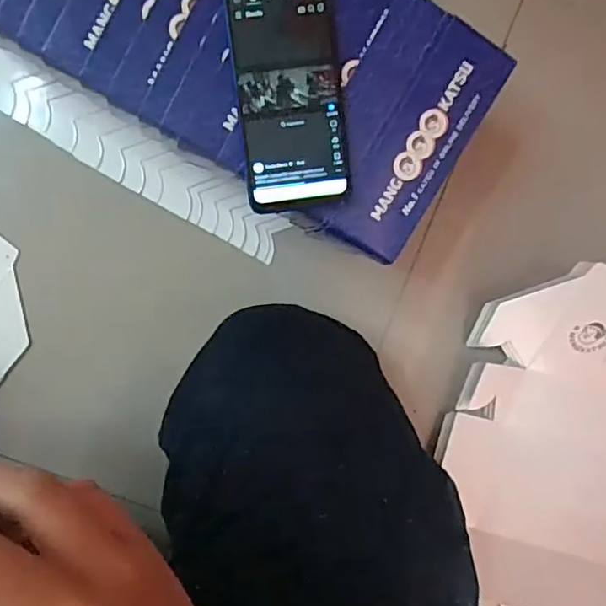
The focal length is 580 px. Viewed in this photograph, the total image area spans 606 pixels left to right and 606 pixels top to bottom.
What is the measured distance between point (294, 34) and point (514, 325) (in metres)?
0.33

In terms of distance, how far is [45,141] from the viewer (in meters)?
0.53

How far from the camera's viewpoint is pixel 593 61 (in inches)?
23.61

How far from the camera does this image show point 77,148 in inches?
20.81

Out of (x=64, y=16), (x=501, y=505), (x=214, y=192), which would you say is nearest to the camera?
(x=64, y=16)

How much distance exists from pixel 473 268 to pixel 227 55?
32.4 cm

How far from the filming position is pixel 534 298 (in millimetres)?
549

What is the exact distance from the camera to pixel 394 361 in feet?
1.94

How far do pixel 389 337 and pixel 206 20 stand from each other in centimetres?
33.4

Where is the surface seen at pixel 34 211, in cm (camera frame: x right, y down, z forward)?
(-25.3, -8.7, 53.4)

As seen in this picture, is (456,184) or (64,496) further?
(456,184)

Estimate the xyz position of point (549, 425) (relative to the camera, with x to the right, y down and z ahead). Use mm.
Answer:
(246, 122, 601)

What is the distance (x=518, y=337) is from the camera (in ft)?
1.86

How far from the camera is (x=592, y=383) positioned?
23.18 inches

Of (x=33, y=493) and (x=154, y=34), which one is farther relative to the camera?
(x=154, y=34)

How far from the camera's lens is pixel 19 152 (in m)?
0.52

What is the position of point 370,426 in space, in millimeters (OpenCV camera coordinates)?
(48, 88, 421)

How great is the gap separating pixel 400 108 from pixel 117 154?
0.26 m

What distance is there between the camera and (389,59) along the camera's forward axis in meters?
0.43

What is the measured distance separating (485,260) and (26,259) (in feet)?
1.49

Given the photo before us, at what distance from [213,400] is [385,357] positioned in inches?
8.55

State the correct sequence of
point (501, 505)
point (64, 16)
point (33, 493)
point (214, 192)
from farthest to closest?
point (501, 505) > point (214, 192) > point (64, 16) > point (33, 493)

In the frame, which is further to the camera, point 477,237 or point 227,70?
point 477,237
